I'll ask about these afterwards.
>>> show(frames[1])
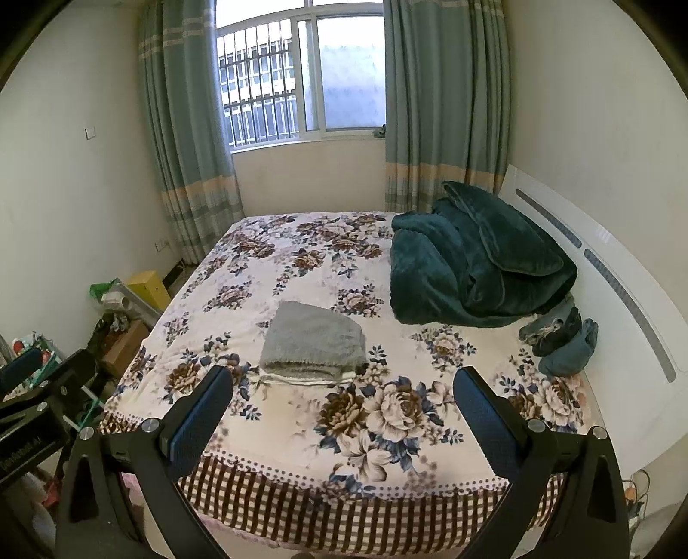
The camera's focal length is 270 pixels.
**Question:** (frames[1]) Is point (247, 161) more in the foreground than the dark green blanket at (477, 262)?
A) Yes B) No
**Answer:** B

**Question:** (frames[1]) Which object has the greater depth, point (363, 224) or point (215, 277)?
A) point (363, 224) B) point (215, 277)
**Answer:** A

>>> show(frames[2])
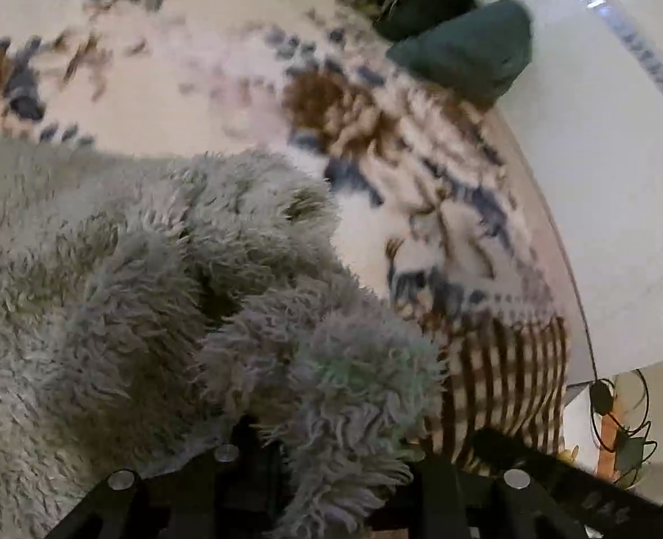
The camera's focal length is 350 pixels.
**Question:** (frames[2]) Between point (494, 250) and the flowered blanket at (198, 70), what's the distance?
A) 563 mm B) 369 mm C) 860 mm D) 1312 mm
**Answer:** B

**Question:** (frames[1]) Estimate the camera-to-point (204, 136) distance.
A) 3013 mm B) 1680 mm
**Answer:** B

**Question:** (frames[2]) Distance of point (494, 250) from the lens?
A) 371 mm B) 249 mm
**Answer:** A

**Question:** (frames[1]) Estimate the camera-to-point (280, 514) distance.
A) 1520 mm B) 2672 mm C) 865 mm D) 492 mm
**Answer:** D

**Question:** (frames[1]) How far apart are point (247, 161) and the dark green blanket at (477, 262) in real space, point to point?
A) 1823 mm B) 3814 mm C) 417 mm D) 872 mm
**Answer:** A

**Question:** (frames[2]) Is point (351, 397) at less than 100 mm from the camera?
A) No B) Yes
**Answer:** B

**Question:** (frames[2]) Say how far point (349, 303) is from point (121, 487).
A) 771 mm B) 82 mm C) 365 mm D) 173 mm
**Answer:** B

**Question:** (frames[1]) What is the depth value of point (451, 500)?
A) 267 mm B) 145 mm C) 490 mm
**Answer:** C

